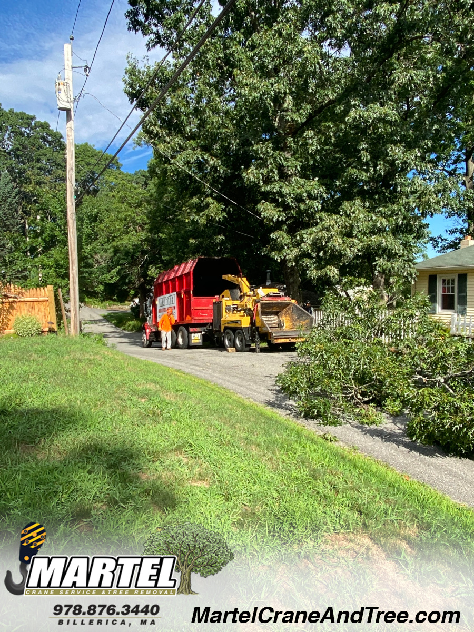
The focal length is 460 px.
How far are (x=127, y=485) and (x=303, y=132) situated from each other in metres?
16.4

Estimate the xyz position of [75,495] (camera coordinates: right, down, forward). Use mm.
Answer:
(-1190, 1322, 3418)

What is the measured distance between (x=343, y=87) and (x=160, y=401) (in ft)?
50.1

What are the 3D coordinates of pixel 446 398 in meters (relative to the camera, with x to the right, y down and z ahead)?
(2.61, 1.03, 5.76)

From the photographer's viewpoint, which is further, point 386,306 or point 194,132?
point 194,132

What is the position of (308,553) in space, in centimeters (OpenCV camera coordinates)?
(49, 161, 313)

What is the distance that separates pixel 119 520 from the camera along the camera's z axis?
3201 millimetres

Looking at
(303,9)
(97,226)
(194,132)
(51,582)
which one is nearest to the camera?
(51,582)

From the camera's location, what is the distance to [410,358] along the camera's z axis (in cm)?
684

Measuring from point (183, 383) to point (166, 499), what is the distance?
5.26 metres

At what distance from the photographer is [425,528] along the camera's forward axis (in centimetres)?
363

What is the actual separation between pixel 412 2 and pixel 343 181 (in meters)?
6.32

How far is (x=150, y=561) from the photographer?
2904 mm

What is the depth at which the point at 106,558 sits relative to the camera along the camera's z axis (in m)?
2.86

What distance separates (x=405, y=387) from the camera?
20.8 ft

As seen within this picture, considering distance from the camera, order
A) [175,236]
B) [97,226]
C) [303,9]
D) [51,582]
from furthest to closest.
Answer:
[97,226] > [175,236] > [303,9] > [51,582]

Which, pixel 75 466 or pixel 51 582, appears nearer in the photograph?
pixel 51 582

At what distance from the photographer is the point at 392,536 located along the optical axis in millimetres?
3445

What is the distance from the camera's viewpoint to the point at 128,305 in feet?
215

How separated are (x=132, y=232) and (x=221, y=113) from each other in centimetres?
1422

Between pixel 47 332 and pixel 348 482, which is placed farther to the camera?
pixel 47 332

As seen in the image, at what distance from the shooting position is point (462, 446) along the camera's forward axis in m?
5.73

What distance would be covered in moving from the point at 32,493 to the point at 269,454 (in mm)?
2299
